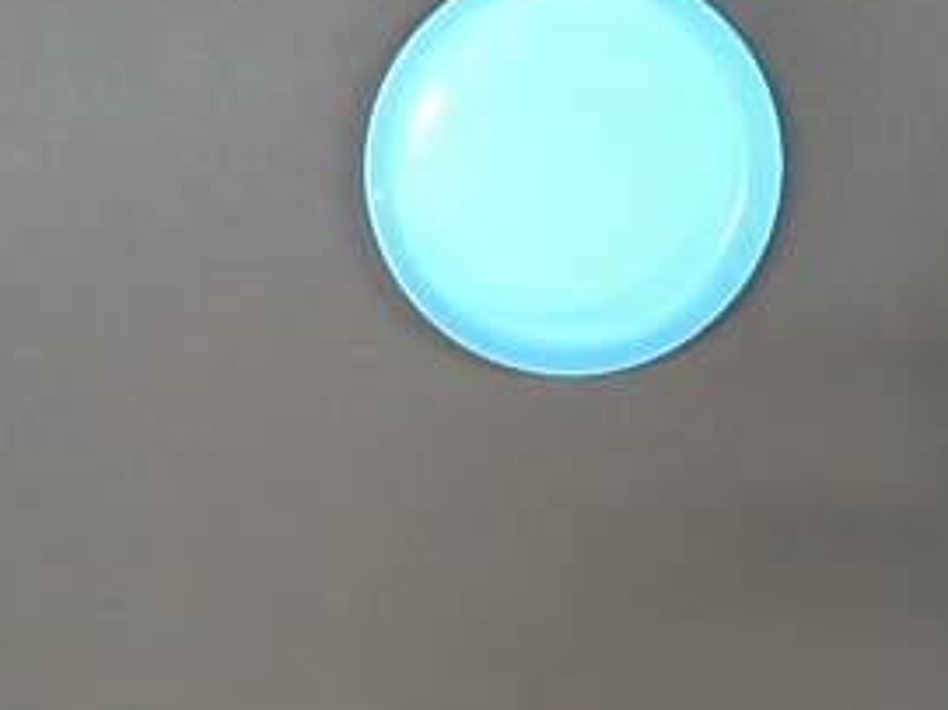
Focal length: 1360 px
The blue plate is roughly 18.5 centimetres across.
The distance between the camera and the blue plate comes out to 61.7 centimetres.
